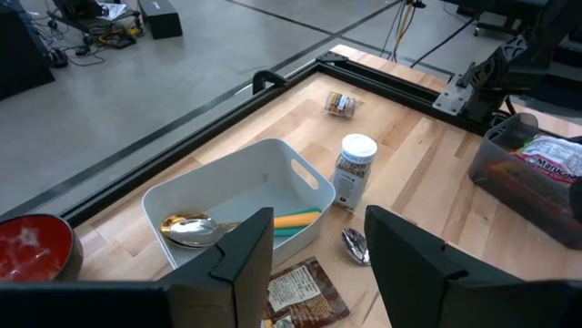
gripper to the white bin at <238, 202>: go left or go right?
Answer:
left
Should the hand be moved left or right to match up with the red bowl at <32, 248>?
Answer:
left
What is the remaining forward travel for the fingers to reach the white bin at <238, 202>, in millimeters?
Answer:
286 millimeters
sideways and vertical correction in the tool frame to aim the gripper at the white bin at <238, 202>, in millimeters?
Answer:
91 millimeters left, then 139 millimeters down
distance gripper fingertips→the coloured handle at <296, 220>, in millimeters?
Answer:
269 millimeters
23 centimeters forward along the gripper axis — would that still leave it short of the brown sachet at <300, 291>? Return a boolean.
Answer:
false
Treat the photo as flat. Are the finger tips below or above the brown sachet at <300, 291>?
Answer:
above
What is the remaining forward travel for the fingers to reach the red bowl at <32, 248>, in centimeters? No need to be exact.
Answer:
17 centimeters
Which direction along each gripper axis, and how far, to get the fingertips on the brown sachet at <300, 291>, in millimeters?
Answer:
3 millimeters left, then 195 millimeters down, then 173 millimeters forward
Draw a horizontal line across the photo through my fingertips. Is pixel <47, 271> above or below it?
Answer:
below
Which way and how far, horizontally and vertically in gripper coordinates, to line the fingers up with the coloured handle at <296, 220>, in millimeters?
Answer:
7 millimeters left, then 136 millimeters down
